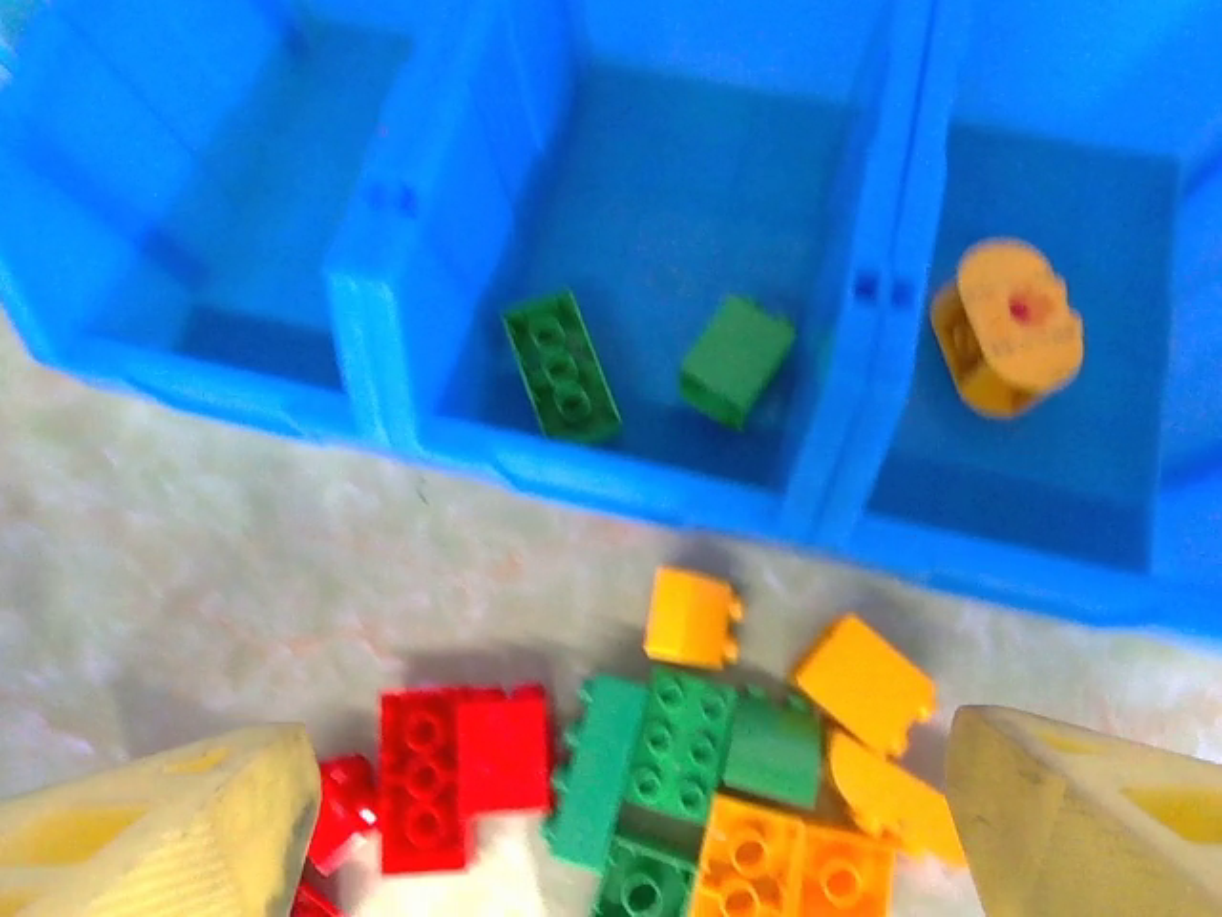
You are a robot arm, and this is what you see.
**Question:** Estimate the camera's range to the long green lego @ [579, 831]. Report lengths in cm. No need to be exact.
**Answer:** 25 cm

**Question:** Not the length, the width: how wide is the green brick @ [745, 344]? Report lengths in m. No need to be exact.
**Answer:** 0.03 m

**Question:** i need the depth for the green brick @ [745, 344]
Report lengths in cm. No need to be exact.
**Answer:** 29 cm

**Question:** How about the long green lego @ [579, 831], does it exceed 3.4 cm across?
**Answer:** nope

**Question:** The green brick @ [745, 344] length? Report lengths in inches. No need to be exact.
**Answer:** 2 in

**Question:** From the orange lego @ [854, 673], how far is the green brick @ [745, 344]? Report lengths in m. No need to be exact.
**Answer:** 0.13 m

